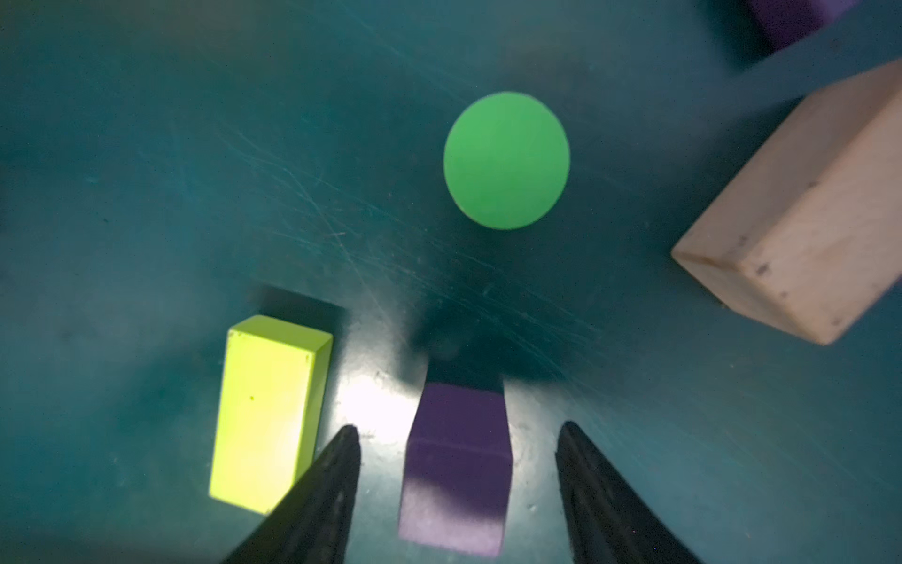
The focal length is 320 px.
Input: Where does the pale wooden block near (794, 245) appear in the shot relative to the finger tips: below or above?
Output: above
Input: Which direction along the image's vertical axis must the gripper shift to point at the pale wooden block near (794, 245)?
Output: up
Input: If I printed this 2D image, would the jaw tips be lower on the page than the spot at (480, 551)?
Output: no
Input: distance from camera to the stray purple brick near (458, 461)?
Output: about 8.5 centimeters
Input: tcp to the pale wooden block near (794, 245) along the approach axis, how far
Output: about 0.6 centimeters
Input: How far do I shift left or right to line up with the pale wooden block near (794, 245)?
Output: right: 7.9 centimeters
